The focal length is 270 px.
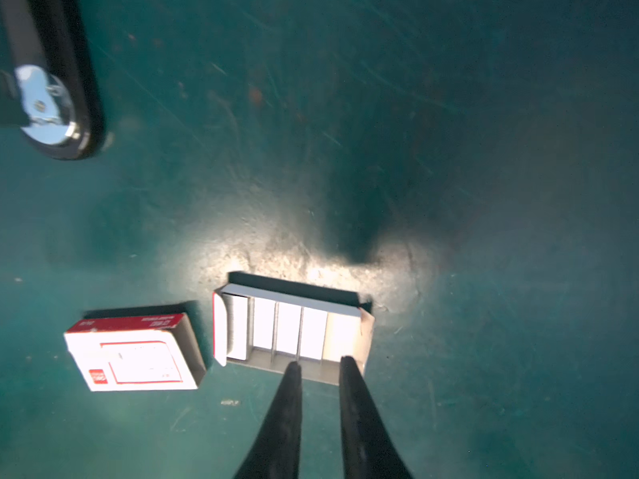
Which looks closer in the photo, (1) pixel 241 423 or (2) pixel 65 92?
(2) pixel 65 92

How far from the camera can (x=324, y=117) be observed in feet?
0.347

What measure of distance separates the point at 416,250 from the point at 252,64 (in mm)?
101

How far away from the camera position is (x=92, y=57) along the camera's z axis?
0.349ft

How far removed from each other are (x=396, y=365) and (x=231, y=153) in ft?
0.422

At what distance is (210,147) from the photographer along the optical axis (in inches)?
4.51

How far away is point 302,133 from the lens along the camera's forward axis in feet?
0.357

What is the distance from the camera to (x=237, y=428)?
177mm

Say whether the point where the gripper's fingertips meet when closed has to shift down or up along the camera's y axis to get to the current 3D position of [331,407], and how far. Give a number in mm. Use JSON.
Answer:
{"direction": "down", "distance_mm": 47}

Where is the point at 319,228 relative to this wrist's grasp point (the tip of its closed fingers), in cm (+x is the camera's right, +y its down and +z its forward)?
(0.2, -4.9, 2.5)

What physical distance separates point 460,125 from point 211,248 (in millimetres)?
121

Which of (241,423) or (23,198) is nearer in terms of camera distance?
(23,198)

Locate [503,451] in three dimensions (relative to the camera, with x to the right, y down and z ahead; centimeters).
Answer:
(10.2, 11.0, 16.0)

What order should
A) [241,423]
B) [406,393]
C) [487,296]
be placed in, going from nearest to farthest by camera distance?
[487,296] → [406,393] → [241,423]

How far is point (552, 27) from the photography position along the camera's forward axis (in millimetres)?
88

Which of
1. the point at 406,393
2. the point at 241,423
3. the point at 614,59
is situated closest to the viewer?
the point at 614,59

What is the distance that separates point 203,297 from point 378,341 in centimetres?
9.3

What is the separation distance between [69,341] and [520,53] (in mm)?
243

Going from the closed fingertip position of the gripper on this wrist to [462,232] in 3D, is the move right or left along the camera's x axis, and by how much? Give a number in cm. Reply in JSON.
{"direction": "right", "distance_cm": 6.4}

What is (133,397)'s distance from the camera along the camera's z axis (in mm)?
178

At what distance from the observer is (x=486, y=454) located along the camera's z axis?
0.532 ft

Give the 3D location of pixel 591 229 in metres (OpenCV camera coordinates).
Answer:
(0.111, -0.004, 0.111)

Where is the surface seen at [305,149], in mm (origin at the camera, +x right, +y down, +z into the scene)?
(-6, -36, 111)

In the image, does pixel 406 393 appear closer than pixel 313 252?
No

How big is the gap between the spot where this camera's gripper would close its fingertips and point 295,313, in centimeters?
4.2

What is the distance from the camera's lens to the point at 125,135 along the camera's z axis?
11.7cm
